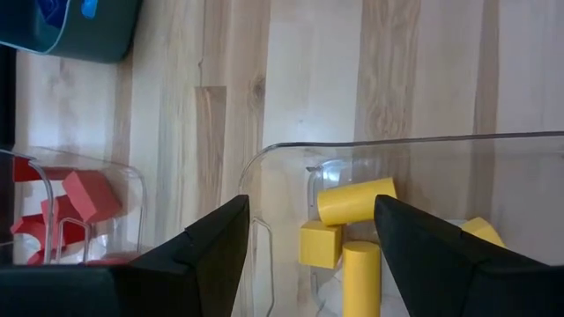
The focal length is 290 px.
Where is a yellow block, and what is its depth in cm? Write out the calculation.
Position in the image: (345, 202)
Endpoints: (353, 184), (360, 220)
Size in pixels = sqrt((360 - 353)^2 + (220 - 184)^2) = 37 px
Actual size ≈ 2.9 cm
Distance from the camera = focal length * actual size / size in pixels = 290 * 2.9 / 37 = 22.7 cm
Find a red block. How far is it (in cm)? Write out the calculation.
Position in the image: (86, 186)
Endpoints: (78, 171), (105, 220)
Size in pixels = sqrt((105 - 78)^2 + (220 - 171)^2) = 56 px
Actual size ≈ 6.4 cm
Distance from the camera = focal length * actual size / size in pixels = 290 * 6.4 / 56 = 33.1 cm
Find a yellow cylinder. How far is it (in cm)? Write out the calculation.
Position in the image: (361, 252)
Endpoints: (343, 279), (380, 279)
Size in pixels = 380 - 343 = 37 px
Actual size ≈ 3.0 cm
Distance from the camera = focal length * actual size / size in pixels = 290 * 3.0 / 37 = 23.5 cm
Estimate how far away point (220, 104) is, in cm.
29.6
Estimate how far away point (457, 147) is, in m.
0.225
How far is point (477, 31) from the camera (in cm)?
21.9
